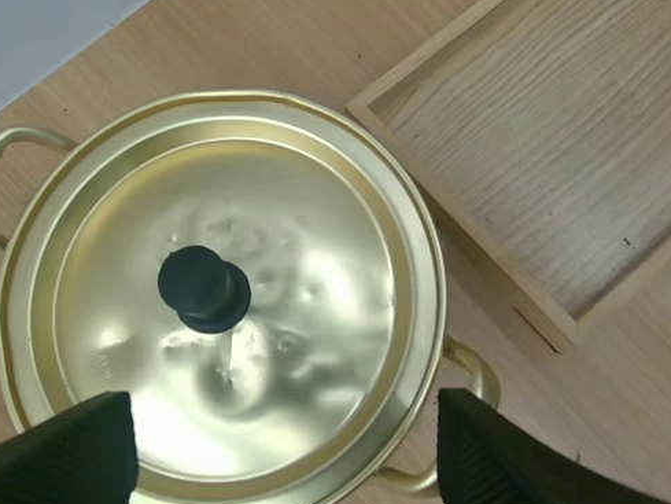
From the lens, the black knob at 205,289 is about 6.8 inches away.
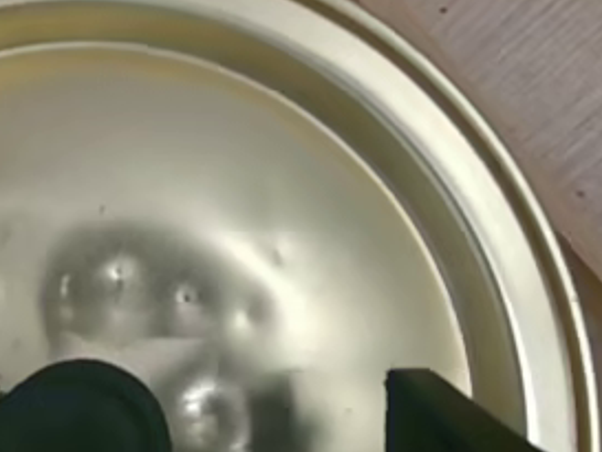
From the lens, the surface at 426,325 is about 5.9 inches away.
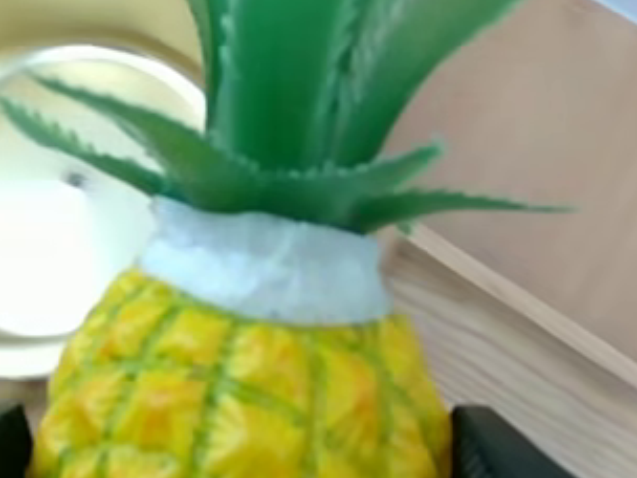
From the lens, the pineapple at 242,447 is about 3.6 inches away.
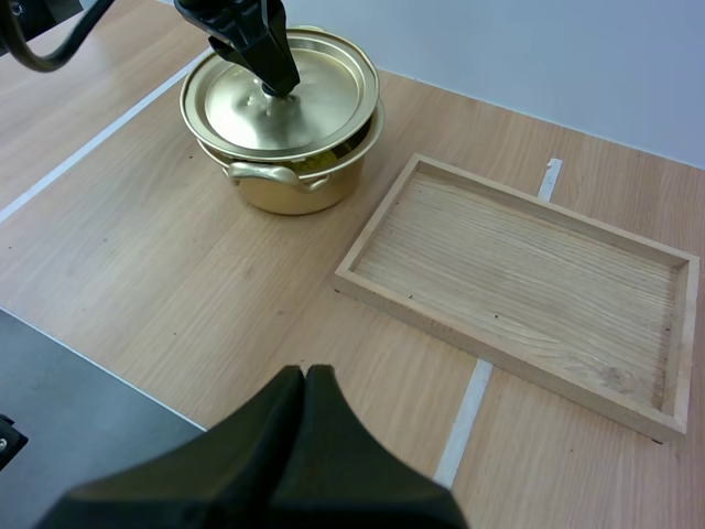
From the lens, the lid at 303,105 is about 14.0 inches away.
